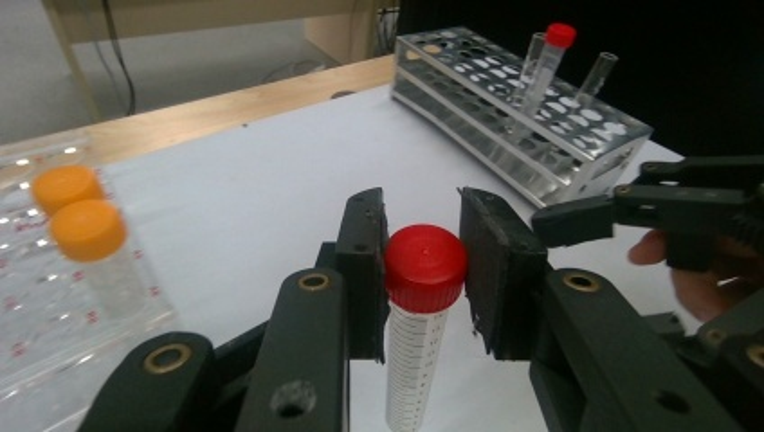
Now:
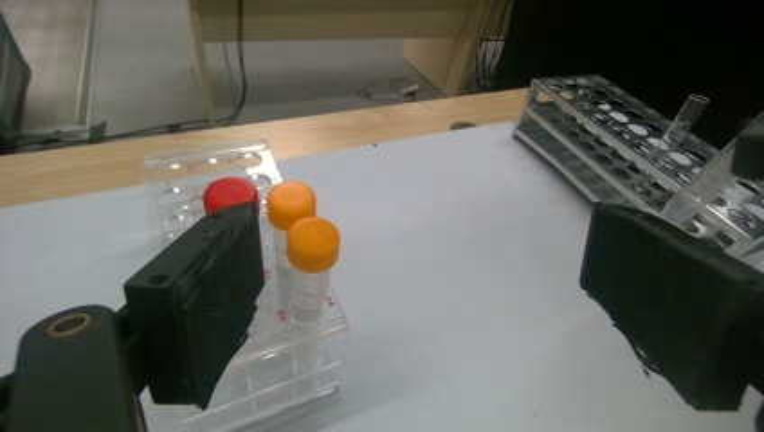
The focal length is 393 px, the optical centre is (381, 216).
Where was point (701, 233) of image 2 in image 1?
[558, 162]
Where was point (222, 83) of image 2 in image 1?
[105, 88]
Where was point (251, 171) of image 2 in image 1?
hidden
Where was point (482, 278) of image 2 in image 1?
hidden
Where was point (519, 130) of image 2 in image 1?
[396, 91]
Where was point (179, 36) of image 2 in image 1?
[45, 41]
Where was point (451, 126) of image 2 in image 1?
[331, 97]
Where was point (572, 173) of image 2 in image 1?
[447, 125]
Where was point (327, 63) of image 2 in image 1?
[225, 54]
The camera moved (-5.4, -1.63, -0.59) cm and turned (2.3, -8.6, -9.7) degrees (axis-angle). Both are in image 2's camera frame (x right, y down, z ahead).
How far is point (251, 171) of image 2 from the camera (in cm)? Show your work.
Same point in image 1: hidden, so can't triangulate
Estimated depth ≈ 25.2 cm
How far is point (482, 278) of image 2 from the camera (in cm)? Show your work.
Same point in image 1: hidden, so can't triangulate
Estimated depth ≈ 30.7 cm
